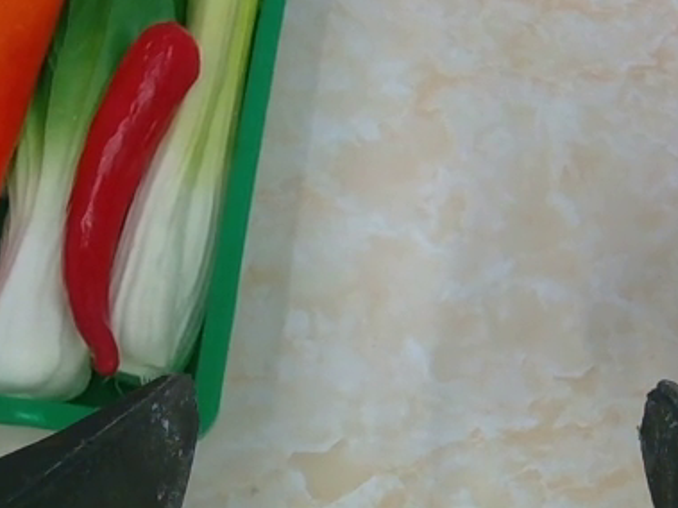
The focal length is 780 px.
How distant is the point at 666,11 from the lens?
0.539 metres

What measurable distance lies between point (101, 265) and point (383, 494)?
17.3 centimetres

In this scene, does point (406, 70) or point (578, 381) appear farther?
point (406, 70)

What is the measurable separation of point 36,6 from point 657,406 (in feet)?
1.067

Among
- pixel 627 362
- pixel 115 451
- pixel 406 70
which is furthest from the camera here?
pixel 406 70

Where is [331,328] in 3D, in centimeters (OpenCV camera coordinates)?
(-0.3, 4.0, 41.3)

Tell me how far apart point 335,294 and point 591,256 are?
6.13 inches

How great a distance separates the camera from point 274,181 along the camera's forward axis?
1.458 ft

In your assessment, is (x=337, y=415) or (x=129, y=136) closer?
(x=129, y=136)

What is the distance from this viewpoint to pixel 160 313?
0.348 m

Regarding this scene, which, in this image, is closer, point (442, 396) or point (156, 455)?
point (156, 455)

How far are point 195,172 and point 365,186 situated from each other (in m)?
0.113

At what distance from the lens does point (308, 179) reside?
0.448m

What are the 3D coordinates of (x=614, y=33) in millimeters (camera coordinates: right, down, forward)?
(190, -152, 524)

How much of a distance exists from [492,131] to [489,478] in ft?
0.696

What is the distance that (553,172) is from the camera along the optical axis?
47.1 cm

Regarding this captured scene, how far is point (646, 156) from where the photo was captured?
0.485m

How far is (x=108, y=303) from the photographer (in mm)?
345

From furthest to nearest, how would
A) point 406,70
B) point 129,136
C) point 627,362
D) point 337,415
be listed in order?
point 406,70
point 627,362
point 337,415
point 129,136

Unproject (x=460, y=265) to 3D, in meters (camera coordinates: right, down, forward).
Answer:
(0.070, 0.007, 0.437)

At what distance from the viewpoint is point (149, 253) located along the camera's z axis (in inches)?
13.93

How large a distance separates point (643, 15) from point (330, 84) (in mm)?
236

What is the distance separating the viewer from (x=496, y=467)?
1.284 feet
